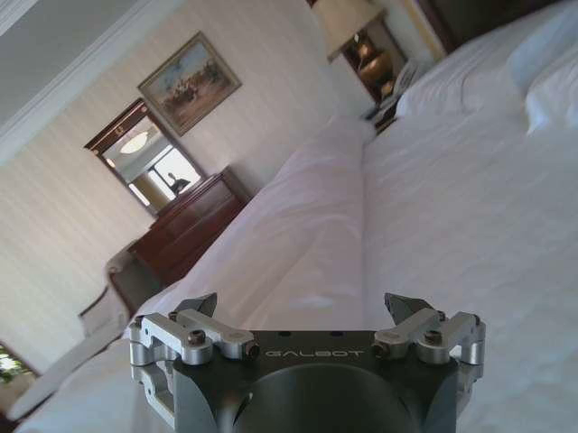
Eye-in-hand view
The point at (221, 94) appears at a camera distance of 3.3 meters.
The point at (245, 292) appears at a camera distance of 0.6 meters.
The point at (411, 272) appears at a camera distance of 0.6 meters.
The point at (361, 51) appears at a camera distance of 2.1 meters.
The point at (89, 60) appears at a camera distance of 3.2 meters.
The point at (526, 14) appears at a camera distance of 1.2 meters.
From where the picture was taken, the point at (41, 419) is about 0.4 meters away.
